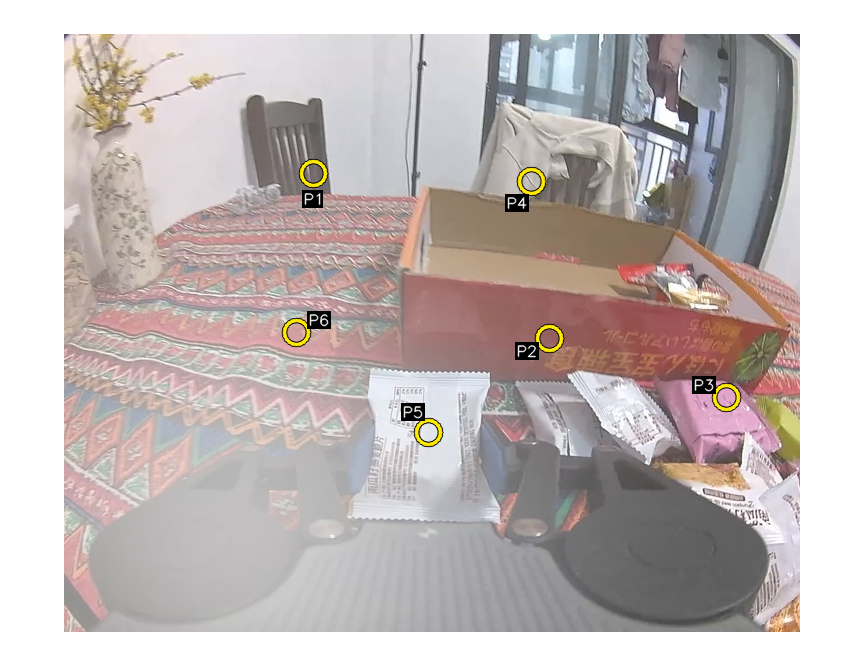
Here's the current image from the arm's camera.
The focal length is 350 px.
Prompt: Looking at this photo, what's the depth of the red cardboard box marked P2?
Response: Roughly 7.5 inches

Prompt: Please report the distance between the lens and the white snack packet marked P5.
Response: Roughly 5.9 inches

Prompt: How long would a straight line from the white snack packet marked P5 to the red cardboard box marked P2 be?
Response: Roughly 3.6 inches

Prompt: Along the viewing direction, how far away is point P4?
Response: Roughly 40.7 inches

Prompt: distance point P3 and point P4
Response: Roughly 40.0 inches

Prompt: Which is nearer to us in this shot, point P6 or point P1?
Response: Point P6

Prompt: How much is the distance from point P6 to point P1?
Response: Roughly 35.6 inches

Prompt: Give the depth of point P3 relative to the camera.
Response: Roughly 7.1 inches

